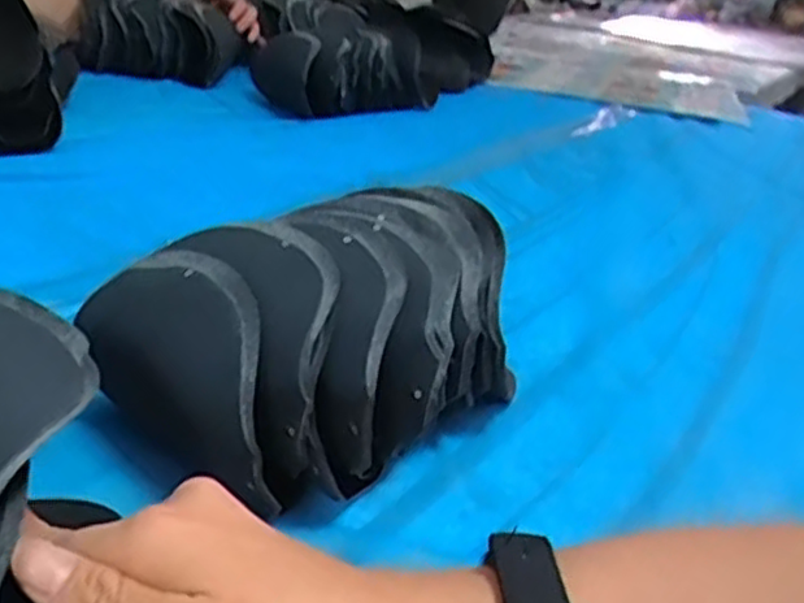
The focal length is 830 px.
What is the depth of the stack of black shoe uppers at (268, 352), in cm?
41.9
